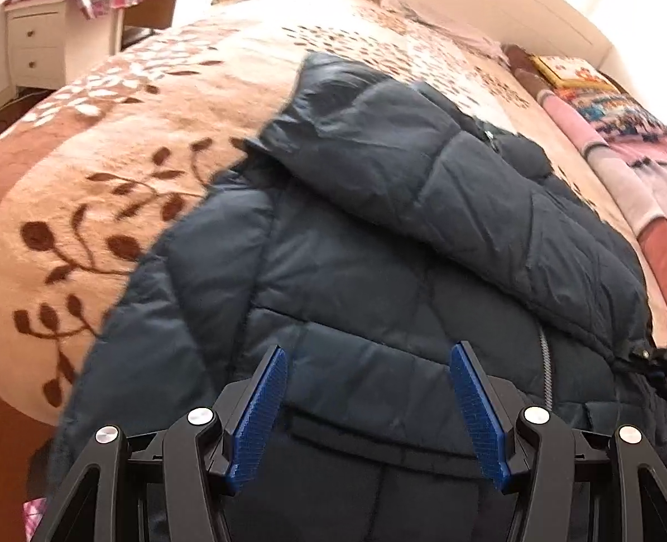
Under 20cm from the camera, the surface at column 533, row 190?

No.

Length of the straight line joining the surface at column 181, row 178 and the surface at column 373, row 517?

24.0cm.

For this image, determine the depth of the surface at column 373, row 517.

12.1cm.

Which is the closer of the two, the surface at column 433, row 193 or the surface at column 406, row 58?

The surface at column 433, row 193.

Which of these is closer to the viewer: the surface at column 181, row 178 or the surface at column 322, row 322?

The surface at column 322, row 322.

Any idea how far the surface at column 322, row 322 is from the surface at column 312, row 313?

0.6cm.

What is the depth value of the surface at column 312, row 313?

15.6cm.

